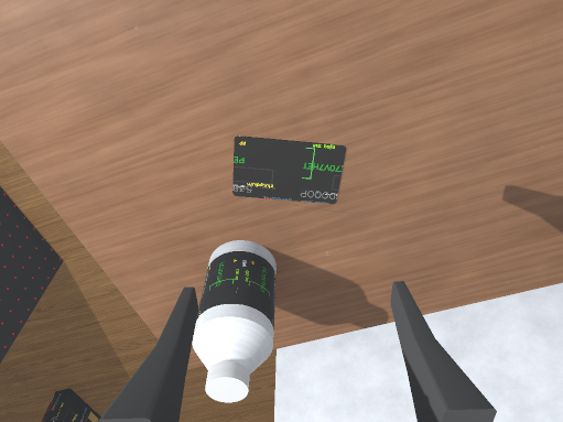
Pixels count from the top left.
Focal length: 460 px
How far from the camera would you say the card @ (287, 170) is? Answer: around 0.365 metres
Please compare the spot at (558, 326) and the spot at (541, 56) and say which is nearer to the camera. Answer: the spot at (541, 56)
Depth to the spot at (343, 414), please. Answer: around 0.737 metres
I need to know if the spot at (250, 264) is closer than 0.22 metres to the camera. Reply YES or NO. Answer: NO
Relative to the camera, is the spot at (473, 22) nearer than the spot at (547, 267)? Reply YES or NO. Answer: YES
